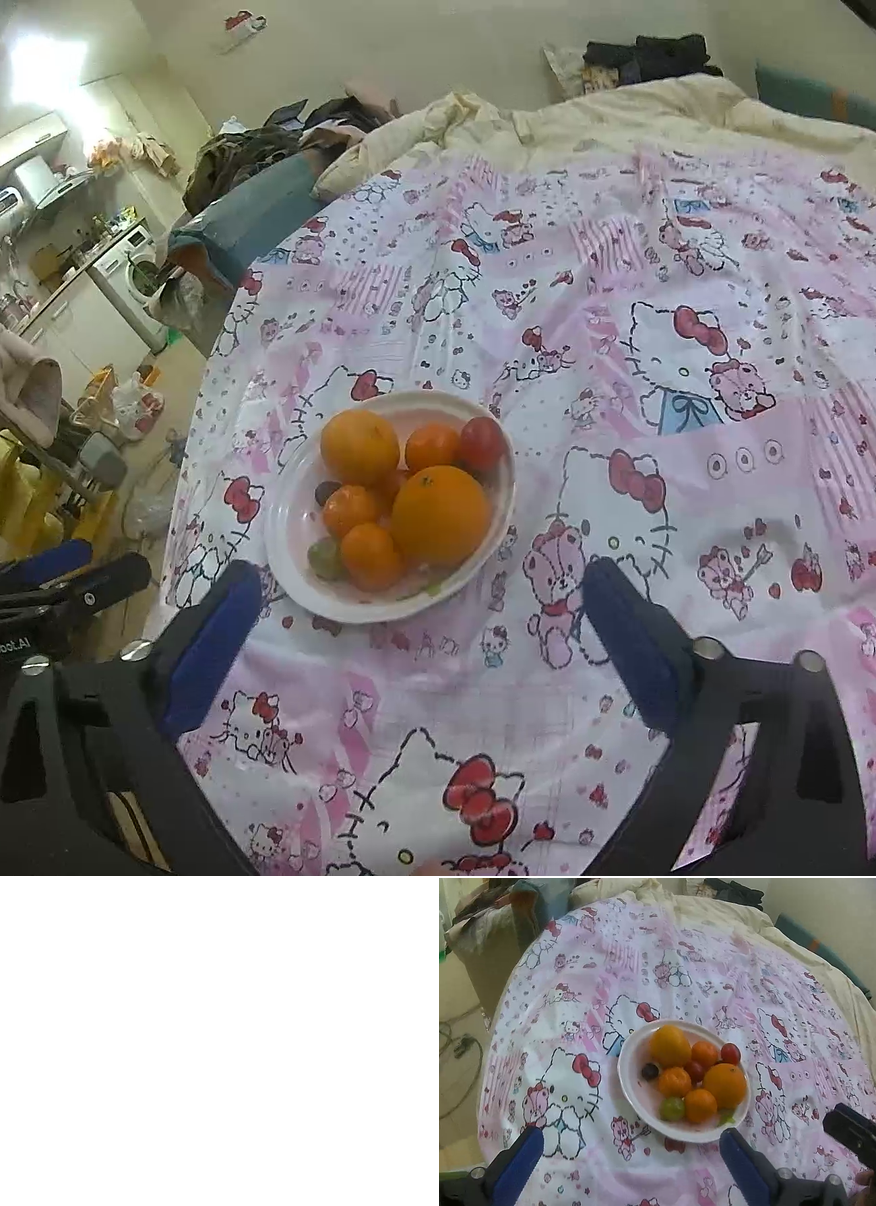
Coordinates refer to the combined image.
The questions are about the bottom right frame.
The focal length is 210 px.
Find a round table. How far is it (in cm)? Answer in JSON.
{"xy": [561, 1020], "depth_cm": 28.8}
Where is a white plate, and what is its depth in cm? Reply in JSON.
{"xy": [629, 1085], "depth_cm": 25.9}
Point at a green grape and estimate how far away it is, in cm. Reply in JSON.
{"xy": [672, 1107], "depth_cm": 24.3}
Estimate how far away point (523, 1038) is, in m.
0.287
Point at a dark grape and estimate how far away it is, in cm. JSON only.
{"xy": [649, 1070], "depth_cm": 28.1}
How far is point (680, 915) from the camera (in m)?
0.725
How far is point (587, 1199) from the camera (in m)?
0.184
